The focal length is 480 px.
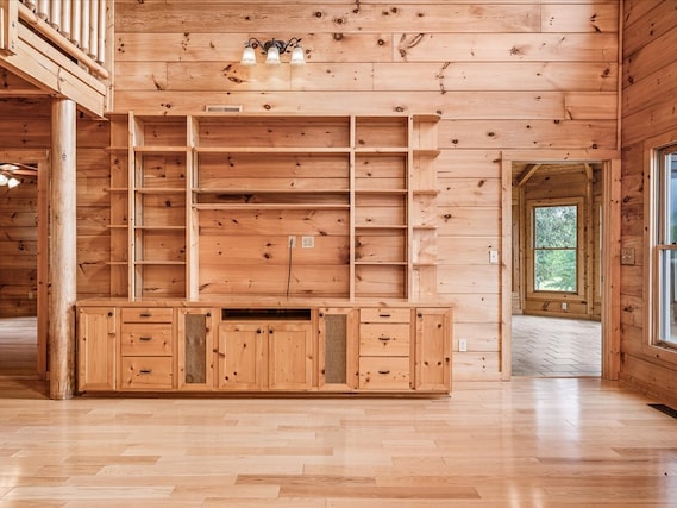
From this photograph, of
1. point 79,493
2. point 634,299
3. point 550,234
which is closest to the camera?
point 79,493

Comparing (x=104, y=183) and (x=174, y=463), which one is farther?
(x=104, y=183)

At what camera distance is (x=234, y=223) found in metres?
4.43

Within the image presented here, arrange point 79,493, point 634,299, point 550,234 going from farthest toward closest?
point 550,234 > point 634,299 > point 79,493

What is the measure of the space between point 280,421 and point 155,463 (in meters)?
0.92

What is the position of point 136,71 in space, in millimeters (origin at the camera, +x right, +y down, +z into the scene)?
(-1894, -1704, 4488)

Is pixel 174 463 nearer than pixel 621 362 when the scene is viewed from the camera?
Yes

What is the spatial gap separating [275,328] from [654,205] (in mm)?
3346

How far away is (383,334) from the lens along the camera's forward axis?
153 inches

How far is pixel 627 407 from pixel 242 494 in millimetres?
3022

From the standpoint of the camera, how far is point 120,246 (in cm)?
442

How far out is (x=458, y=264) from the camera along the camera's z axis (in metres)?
4.48

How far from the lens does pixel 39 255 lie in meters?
4.53

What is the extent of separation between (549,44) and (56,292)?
4873 millimetres

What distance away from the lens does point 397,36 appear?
4.49 meters

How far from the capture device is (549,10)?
4.50m

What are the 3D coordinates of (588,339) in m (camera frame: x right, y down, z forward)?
(3.39, 1.16, 6.56)

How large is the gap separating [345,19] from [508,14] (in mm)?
1517

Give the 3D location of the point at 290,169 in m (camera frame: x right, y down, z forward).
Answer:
(-0.44, -0.78, 4.43)

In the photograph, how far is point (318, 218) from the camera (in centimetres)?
443

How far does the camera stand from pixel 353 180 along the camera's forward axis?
420cm

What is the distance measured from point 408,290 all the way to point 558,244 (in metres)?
5.88

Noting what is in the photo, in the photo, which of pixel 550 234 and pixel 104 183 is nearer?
pixel 104 183
